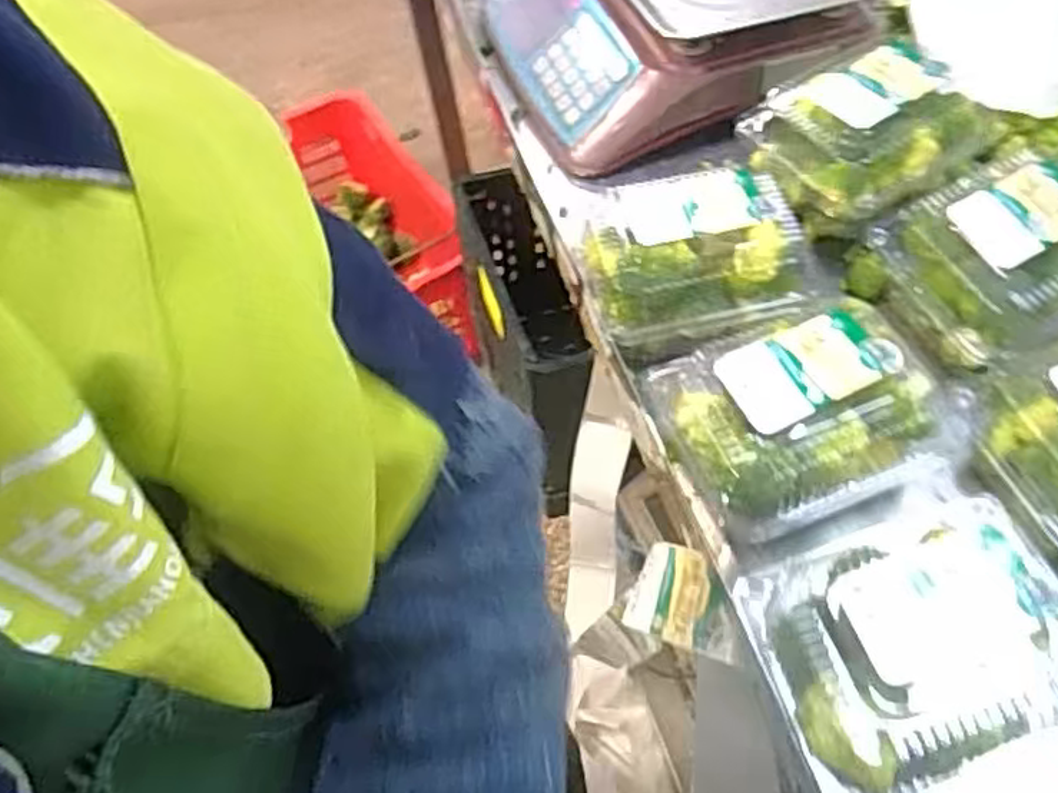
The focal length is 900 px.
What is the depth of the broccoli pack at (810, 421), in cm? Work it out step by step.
Opposite edges: (680, 468), (926, 365)
Real size ≈ 17.8 cm
Apparent size = √((926 − 680)² + (468 − 365)²) = 267 px
Depth = focal length × real size ÷ apparent size = 900 × 17.8 ÷ 267 = 60.0 cm
